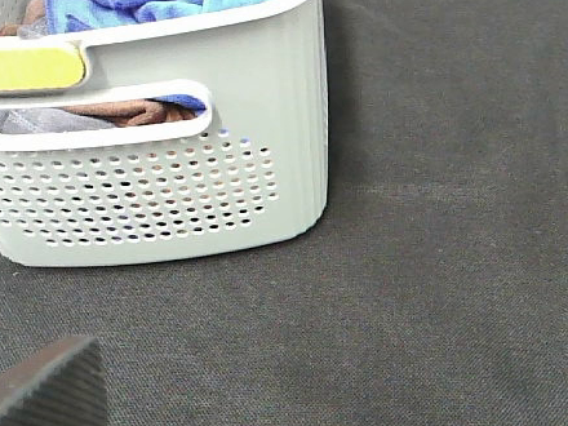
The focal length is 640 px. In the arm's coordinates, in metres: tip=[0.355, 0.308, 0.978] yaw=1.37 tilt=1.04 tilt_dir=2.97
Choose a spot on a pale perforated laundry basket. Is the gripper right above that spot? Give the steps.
Pale perforated laundry basket: pixel (168, 180)
Spot straight below the gripper: below the image
Gap right in the image ≈ -0.114 m
Gap up in the image ≈ 0.199 m
Image right, in the arm's axes = (cos(yaw), sin(yaw)) = (cos(1.37), sin(1.37)) = (0.199, 0.980)
Image up, in the arm's axes = (-sin(yaw), cos(yaw)) = (-0.980, 0.199)
Move = gap right * image right + gap up * image up = -0.114 * (0.199, 0.980) + 0.199 * (-0.980, 0.199) = (-0.218, -0.072) m
New position = tip + move = (0.355, 0.308) + (-0.218, -0.072) = (0.137, 0.236) m
Distance to move = sqrt((-0.218)^2 + (-0.072)^2) = 0.230 m
Lined up (within 0.02 m)? 0.230 >= 0.02, so no
